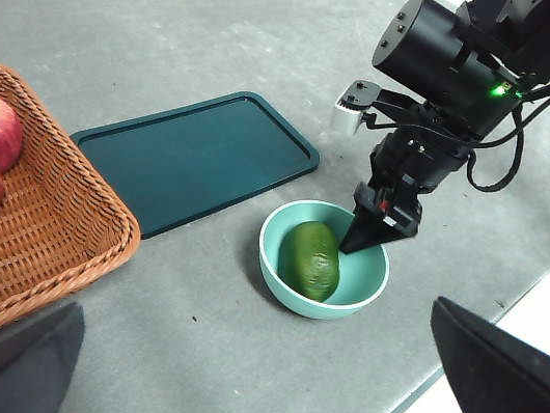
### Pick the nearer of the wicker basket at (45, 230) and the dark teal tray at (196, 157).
the wicker basket

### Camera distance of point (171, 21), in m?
roughly 0.750 metres

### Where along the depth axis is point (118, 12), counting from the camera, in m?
roughly 0.731 metres

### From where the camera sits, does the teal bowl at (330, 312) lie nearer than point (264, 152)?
yes

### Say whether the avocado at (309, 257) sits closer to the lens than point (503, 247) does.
yes

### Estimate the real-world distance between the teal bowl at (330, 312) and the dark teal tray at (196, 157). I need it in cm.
roughly 25.0 centimetres

